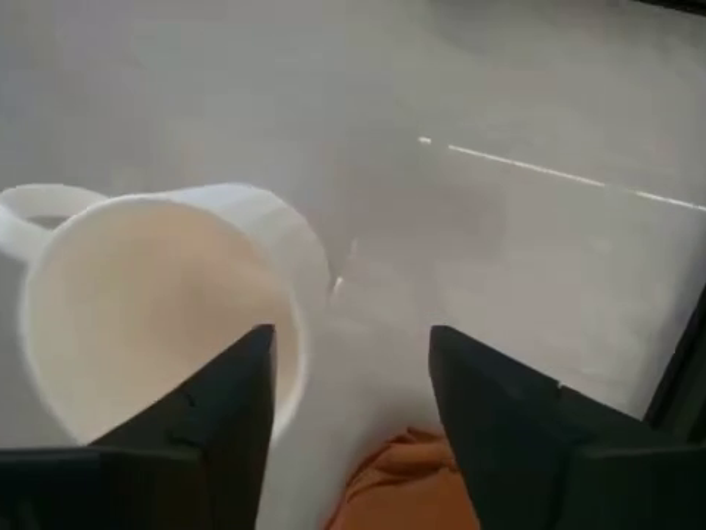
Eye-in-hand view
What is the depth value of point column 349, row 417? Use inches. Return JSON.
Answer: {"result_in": 9.3}
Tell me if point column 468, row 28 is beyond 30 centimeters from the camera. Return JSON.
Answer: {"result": false}
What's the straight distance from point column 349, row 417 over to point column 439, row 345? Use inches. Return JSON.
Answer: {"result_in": 5.8}
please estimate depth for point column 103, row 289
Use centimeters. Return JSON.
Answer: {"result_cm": 19.5}
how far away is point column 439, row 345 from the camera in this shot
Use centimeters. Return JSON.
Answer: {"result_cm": 10.2}
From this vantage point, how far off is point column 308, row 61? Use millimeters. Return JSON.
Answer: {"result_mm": 203}
